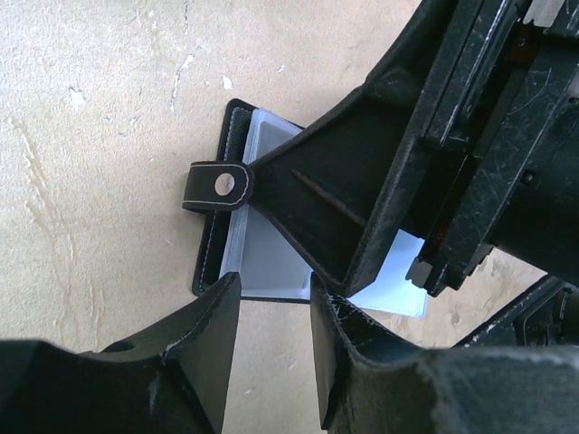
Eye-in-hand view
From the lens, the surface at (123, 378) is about 44 millimetres away.
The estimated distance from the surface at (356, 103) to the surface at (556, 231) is 70 millimetres.
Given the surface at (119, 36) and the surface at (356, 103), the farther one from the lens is the surface at (119, 36).
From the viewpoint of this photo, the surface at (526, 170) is 102 millimetres away.
